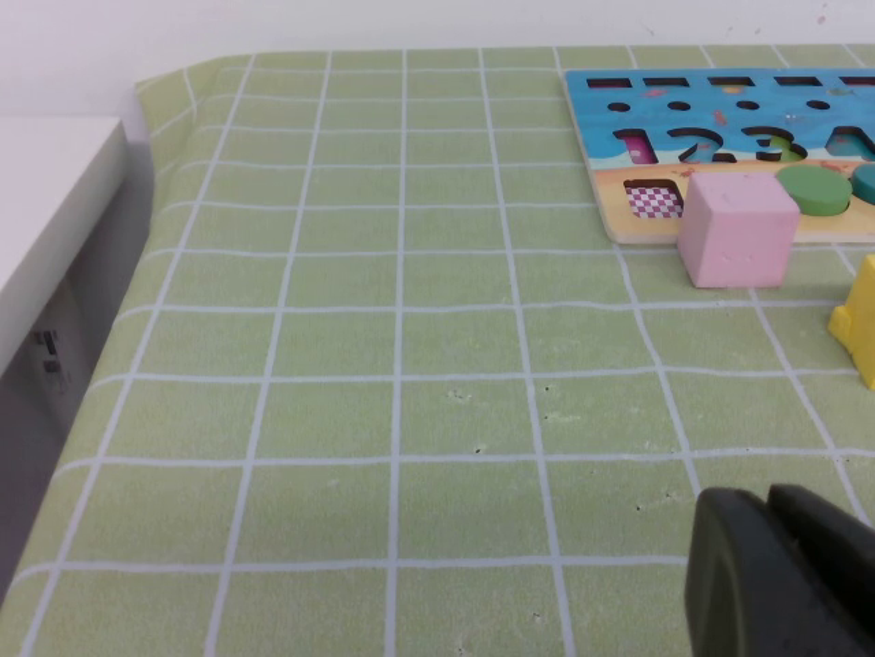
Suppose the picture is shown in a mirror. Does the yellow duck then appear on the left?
yes
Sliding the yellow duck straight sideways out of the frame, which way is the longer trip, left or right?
left
